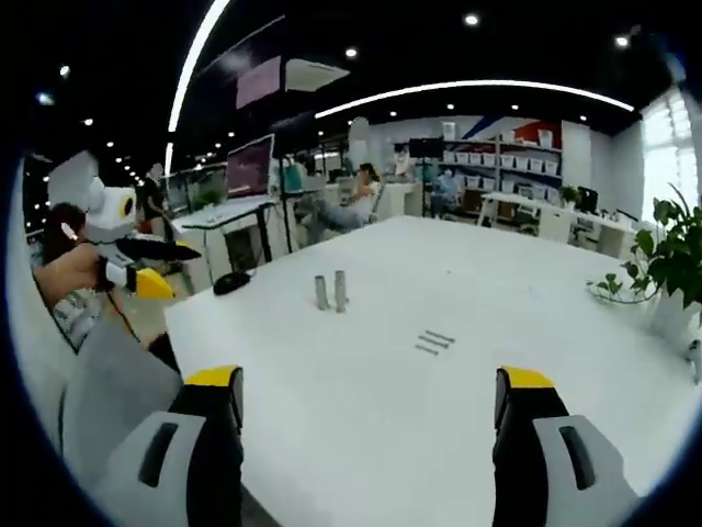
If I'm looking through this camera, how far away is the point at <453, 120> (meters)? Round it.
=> about 4.27 m
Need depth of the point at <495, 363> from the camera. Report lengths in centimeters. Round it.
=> about 28 cm
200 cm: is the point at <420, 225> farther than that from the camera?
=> no
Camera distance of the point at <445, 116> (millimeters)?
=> about 4338 mm
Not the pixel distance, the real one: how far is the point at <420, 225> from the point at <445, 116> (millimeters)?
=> about 4881 mm
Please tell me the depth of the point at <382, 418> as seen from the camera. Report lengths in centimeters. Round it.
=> about 22 cm
